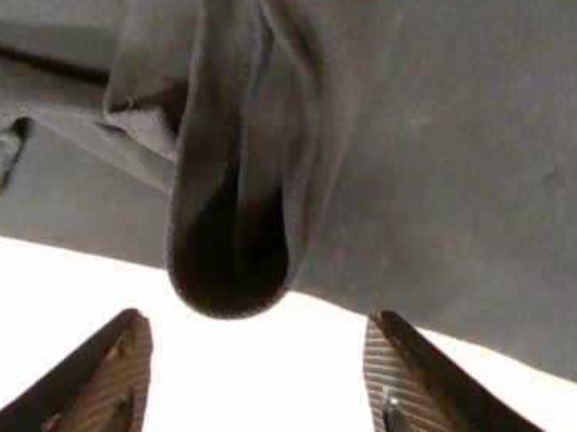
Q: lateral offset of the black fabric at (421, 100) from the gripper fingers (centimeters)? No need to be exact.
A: My estimate is 5cm to the right.
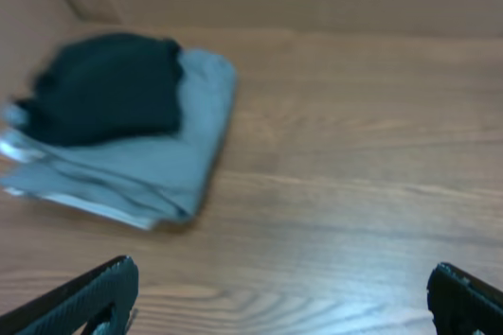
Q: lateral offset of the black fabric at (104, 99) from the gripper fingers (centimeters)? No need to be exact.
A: My estimate is 21cm to the left.
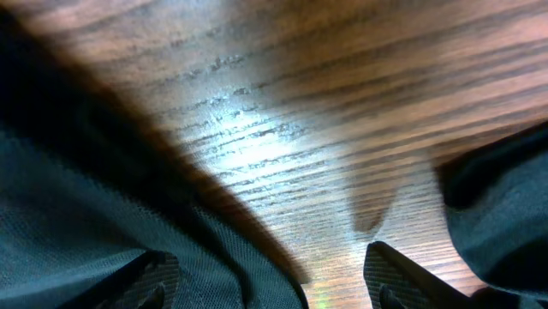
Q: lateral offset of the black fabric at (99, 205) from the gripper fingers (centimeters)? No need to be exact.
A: My estimate is 5cm to the left.
